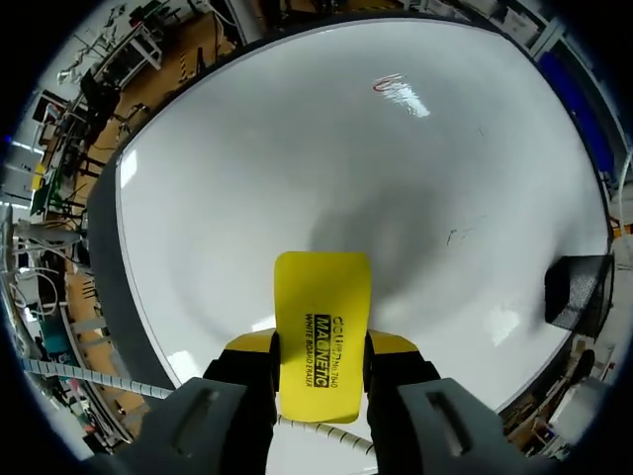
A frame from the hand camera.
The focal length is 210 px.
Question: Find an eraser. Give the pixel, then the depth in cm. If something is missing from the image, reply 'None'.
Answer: (322, 308), 9.2 centimetres

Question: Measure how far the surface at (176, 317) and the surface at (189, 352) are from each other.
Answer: 4.1 centimetres.

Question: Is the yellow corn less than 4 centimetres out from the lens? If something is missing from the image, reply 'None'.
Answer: None

